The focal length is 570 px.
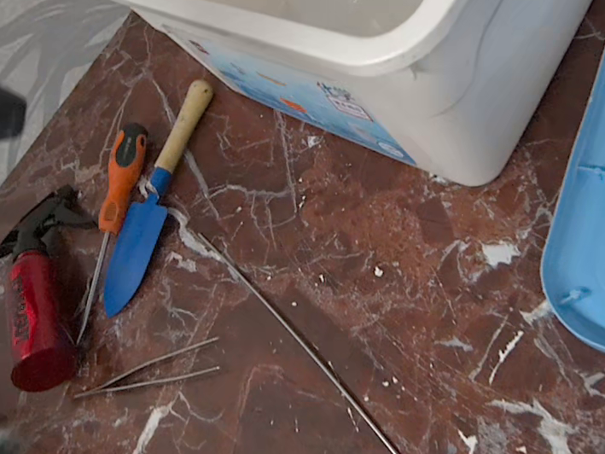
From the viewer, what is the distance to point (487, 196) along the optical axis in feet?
1.214

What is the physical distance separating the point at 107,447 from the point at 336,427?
0.621 feet

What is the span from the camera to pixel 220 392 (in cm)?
42.0

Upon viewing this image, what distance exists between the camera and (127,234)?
52.3cm

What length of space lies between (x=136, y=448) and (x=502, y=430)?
256 millimetres

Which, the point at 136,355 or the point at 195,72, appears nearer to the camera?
the point at 136,355

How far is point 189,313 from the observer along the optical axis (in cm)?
46.0

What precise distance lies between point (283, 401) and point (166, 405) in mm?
98

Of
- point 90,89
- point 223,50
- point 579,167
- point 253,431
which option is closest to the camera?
point 579,167

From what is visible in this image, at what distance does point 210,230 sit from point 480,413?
24.7 centimetres

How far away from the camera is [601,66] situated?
0.341m

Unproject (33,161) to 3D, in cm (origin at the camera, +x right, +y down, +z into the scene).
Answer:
(-31.4, -7.4, 66.8)

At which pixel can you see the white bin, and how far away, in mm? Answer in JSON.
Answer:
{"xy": [460, 123], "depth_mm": 297}

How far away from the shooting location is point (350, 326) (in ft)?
1.273

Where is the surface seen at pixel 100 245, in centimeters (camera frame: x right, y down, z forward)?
(-18.9, 1.3, 54.7)

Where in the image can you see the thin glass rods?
(306,346)

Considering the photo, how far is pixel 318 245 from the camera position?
42.3cm

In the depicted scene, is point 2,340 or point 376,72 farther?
point 2,340

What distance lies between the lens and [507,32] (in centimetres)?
28.5
